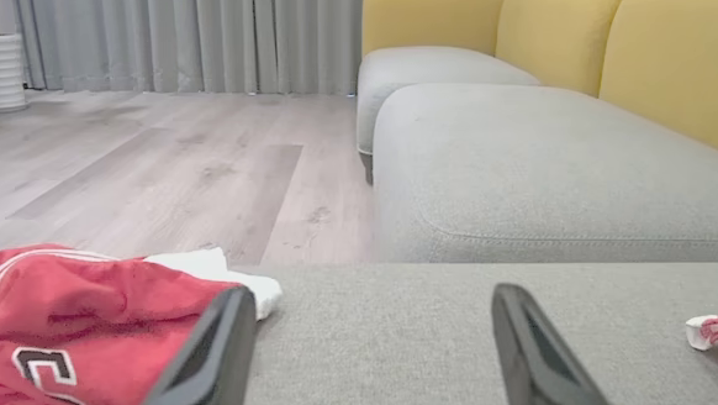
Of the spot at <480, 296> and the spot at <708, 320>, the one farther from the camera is the spot at <480, 296>.
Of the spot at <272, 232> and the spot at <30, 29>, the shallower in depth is the spot at <272, 232>.
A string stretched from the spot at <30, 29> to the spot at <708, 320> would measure 401 cm.
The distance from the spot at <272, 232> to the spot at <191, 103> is 203 cm.
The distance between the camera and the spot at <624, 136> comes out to 99 cm.
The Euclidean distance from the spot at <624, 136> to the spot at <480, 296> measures 70 cm.
